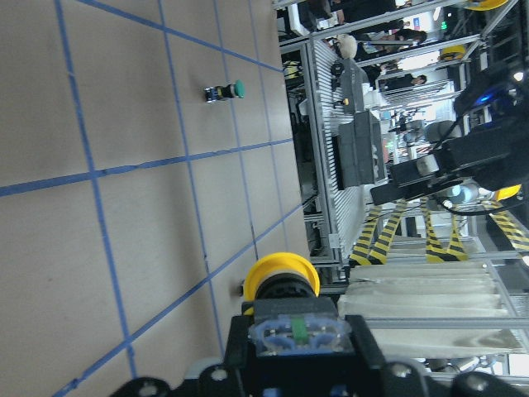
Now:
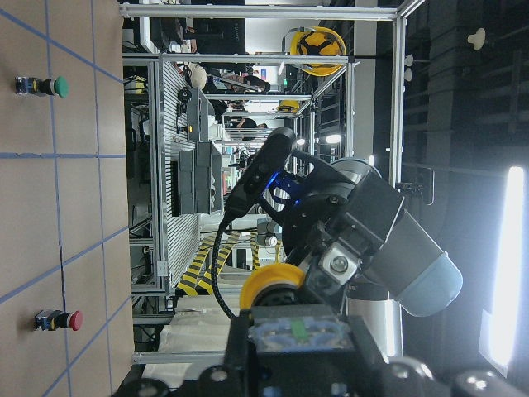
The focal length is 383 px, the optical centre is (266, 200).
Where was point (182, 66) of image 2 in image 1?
[331, 40]
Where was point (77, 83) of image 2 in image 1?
[247, 82]
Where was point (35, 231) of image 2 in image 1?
[233, 214]
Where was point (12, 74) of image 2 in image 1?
[201, 86]
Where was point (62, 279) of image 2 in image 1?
[256, 253]
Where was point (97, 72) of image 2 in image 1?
[261, 67]
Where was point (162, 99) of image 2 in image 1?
[317, 78]
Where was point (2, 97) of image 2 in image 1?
[197, 107]
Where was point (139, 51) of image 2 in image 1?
[290, 37]
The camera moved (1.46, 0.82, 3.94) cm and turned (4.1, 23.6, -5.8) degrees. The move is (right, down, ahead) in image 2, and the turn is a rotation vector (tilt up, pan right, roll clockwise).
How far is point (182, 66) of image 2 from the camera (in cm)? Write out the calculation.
Match in image 1: (331, 40)
Lens distortion: small
With the camera's turn undone = (331, 40) rotated by (-4.1, -23.6, 5.8) degrees = (186, 70)
Shift in x = 186 − 182 = 4 px, too small to triangulate
Depth ≈ 230.0 cm
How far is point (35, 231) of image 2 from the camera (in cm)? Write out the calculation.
Match in image 1: (233, 214)
Lens distortion: small
With the camera's turn undone = (233, 214) rotated by (-4.1, -23.6, 5.8) degrees = (54, 233)
Shift in x = 54 − 35 = 19 px
Pixels from centre = 54 − 266 = -212 px
Depth = (focal length × move right − pixels from centre × move ahead) ÷ shift = (383 × 1.46 − (-212) × 3.94) ÷ 19 = (559.18 − (-835.28)) ÷ 19 = 1394.46 ÷ 19 = 73.4 cm
